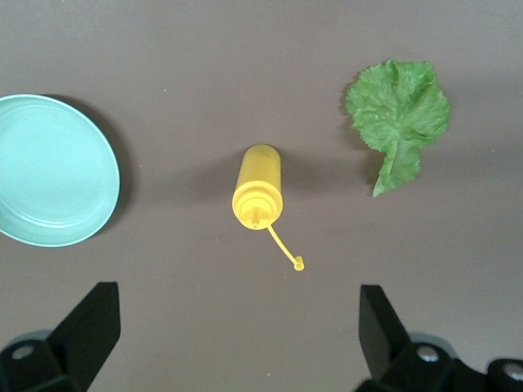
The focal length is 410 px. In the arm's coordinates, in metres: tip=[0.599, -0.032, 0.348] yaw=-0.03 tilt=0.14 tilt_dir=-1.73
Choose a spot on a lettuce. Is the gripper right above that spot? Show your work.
Lettuce: pixel (398, 113)
Going straight down, the gripper lands at: (263, 122)
Offset right in the image ≈ 0.160 m
Offset up in the image ≈ 0.012 m
Image right, in the arm's axes = (cos(yaw), sin(yaw)) = (cos(-0.03), sin(-0.03)) = (1.000, -0.030)
Image up, in the arm's axes = (-sin(yaw), cos(yaw)) = (0.030, 1.000)
Move = offset right × image right + offset up × image up = 0.160 × (1.000, -0.030) + 0.012 × (0.030, 1.000) = (0.160, 0.007) m
Target = tip + move = (0.599, -0.032) + (0.160, 0.007) = (0.759, -0.025) m
Distance to move = √(0.160² + 0.007²) = 0.160 m
Lined up (within 0.02 m)? 0.160 ≥ 0.02, so no
